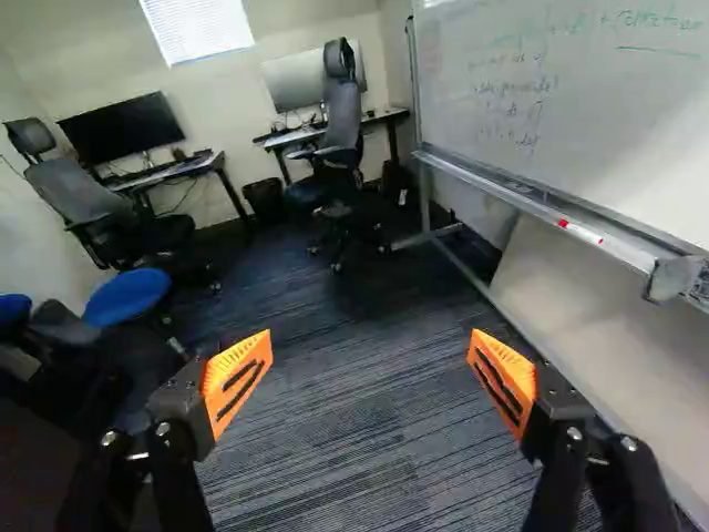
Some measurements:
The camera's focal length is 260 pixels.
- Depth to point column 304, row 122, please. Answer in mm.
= 2506
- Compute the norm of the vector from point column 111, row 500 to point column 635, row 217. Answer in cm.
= 86.1
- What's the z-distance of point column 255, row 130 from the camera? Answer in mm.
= 2456
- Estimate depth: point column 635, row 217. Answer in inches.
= 22.3
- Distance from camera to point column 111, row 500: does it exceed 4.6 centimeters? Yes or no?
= Yes.
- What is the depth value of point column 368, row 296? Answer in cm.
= 161.8
